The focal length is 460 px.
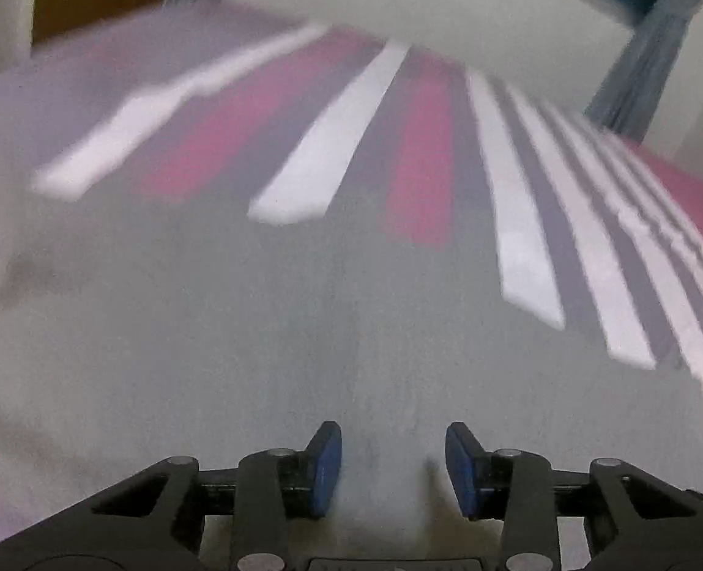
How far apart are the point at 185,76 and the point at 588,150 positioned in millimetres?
733

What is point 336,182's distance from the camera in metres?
0.386

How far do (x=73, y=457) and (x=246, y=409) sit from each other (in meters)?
0.084

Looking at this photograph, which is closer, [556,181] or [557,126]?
[556,181]

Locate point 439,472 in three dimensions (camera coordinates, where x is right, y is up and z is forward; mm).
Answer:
(40, -87, 197)

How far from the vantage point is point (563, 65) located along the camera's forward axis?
163.1 cm

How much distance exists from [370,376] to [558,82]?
192.4 centimetres

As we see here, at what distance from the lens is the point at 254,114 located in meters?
0.461

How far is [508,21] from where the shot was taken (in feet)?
5.130

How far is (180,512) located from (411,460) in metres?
0.144

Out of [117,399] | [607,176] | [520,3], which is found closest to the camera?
[117,399]

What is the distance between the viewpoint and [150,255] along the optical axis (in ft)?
0.860

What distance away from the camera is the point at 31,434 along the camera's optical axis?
0.507ft

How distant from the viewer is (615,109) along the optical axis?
5.215 ft

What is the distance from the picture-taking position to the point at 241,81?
53.5cm

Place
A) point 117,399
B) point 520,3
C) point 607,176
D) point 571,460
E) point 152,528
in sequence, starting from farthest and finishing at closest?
point 520,3, point 607,176, point 571,460, point 117,399, point 152,528

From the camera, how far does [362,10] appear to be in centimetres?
161.4

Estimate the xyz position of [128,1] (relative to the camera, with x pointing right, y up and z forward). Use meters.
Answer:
(-1.051, 1.315, 1.609)

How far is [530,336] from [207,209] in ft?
0.796

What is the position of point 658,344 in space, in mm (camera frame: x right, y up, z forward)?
(278, -49, 344)

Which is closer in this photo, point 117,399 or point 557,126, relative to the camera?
point 117,399

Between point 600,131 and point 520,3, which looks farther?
point 520,3

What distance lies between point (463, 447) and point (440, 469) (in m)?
0.095
